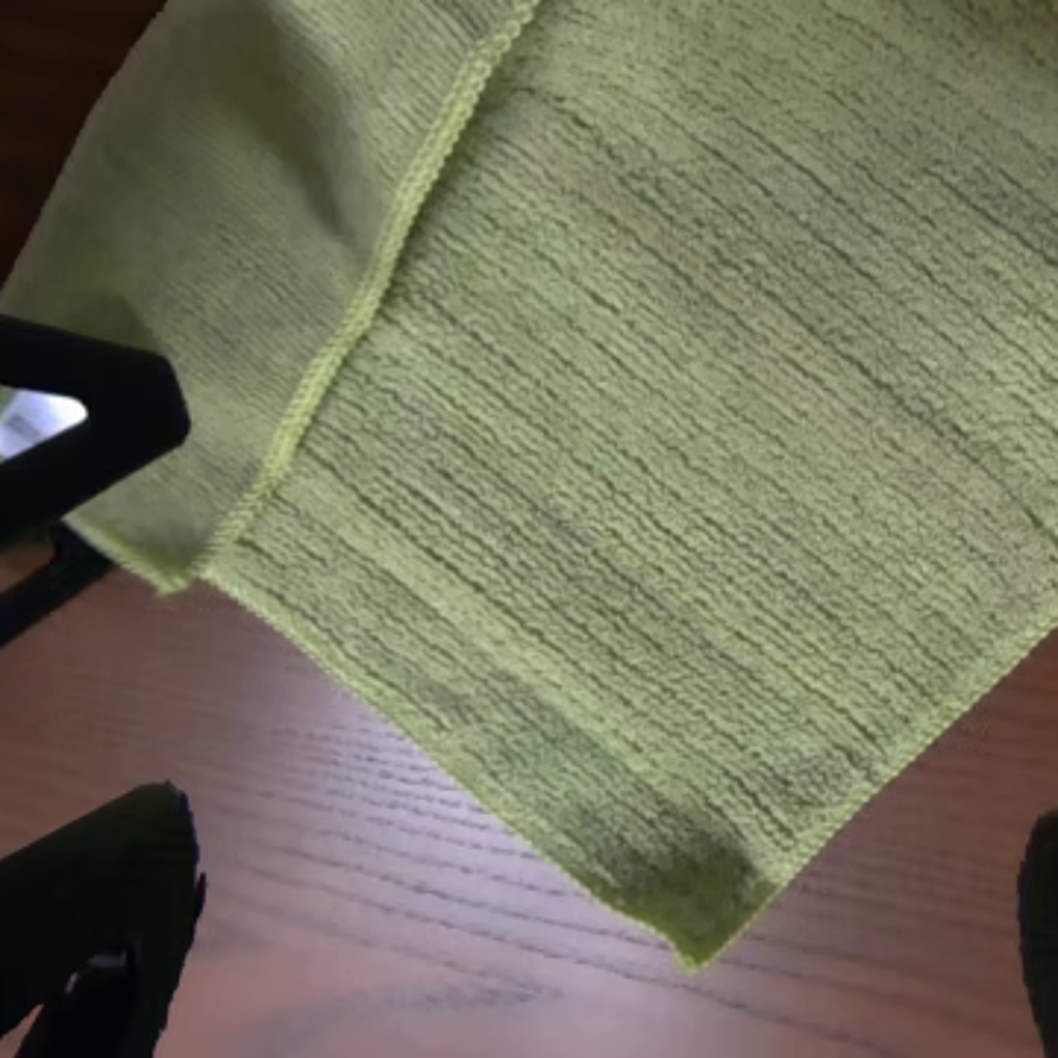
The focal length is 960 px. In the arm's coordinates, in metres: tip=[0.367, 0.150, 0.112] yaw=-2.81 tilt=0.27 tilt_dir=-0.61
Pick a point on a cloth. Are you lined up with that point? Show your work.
Cloth: pixel (727, 324)
Where the gripper would land: (695, 572)
Gap right in the picture ~ 0.006 m
Gap up in the picture ~ 0.053 m
Picture right, in the arm's axes = (cos(yaw), sin(yaw)) = (cos(-2.81), sin(-2.81)) = (-0.946, -0.326)
Picture up, in the arm's axes = (-sin(yaw), cos(yaw)) = (0.326, -0.946)
Move = gap right * picture right + gap up * picture up = 0.006 * (-0.946, -0.326) + 0.053 * (0.326, -0.946) = (0.012, -0.052) m
New position = tip + move = (0.367, 0.150) + (0.012, -0.052) = (0.379, 0.098) m
Length of the move = sqrt(0.012**2 + (-0.052)**2) = 0.053 m
Lined up (within 0.02 m)? 0.053 >= 0.02, so no
